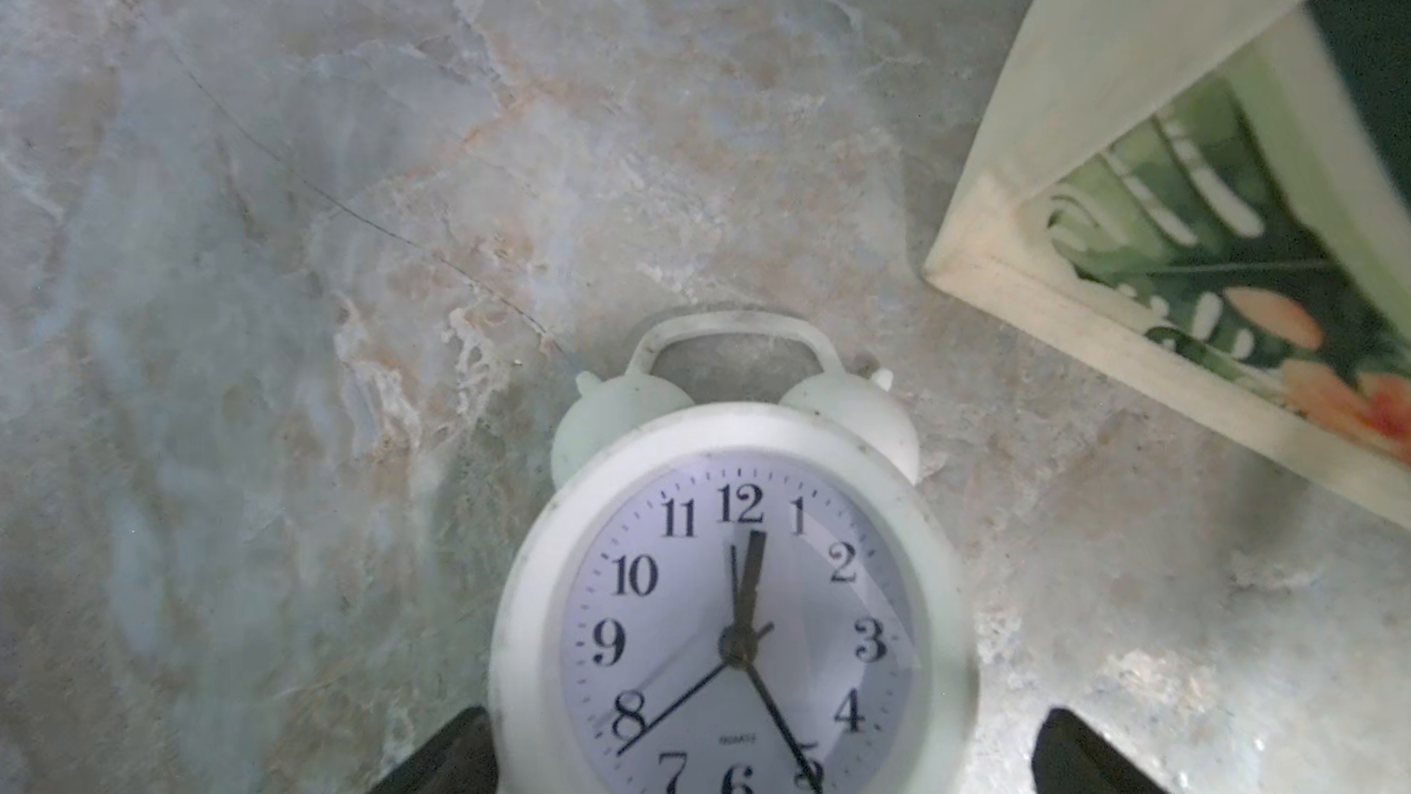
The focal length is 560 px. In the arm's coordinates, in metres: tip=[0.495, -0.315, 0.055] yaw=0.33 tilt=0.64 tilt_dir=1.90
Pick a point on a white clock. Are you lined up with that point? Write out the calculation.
White clock: at (737, 642)
Spot straight below the gripper: (765, 720)
Gap right in the image ≈ -0.005 m
Gap up in the image ≈ 0.012 m
Image right, in the arm's axes = (cos(yaw), sin(yaw)) = (cos(0.33), sin(0.33)) = (0.946, 0.324)
Image up, in the arm's axes = (-sin(yaw), cos(yaw)) = (-0.324, 0.946)
Move = gap right · image right + gap up · image up = -0.005 · (0.946, 0.324) + 0.012 · (-0.324, 0.946) = (-0.009, 0.010) m
Target = tip + move = (0.495, -0.315) + (-0.009, 0.010) = (0.486, -0.305) m
Distance to move = √((-0.009)² + 0.010²) = 0.013 m
Lined up (within 0.02 m)? 0.013 < 0.02, so yes
